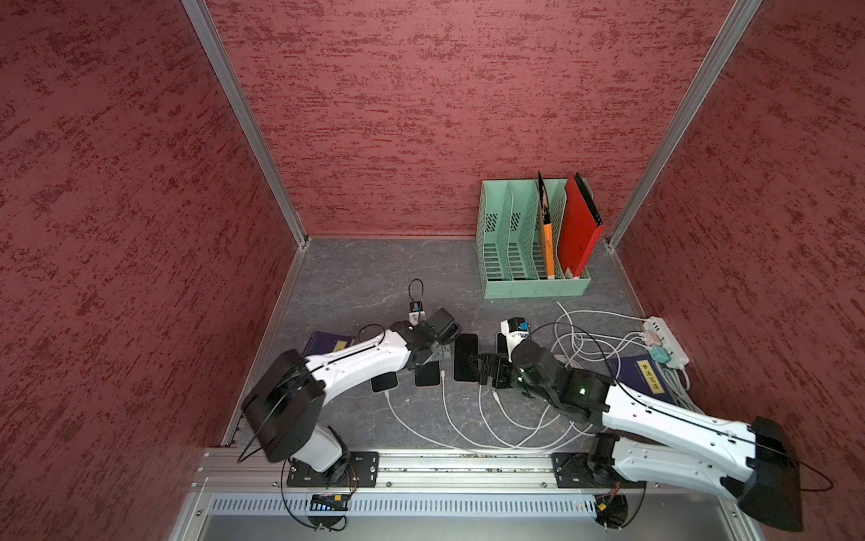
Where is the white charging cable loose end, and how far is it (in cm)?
(513, 421), 82.0 cm
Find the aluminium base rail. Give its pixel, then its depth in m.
(461, 501), 0.719 m
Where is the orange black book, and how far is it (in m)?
(547, 243), 0.893 m
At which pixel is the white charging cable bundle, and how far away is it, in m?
(580, 335), 0.938 m
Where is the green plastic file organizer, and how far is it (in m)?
(512, 262), 1.155 m
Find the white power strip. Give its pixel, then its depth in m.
(678, 358), 0.900 m
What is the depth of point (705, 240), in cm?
84.6
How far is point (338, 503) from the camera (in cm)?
73.3
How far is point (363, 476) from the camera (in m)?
0.743
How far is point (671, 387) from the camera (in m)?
0.898
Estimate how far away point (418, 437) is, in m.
0.804
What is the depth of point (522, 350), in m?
0.592
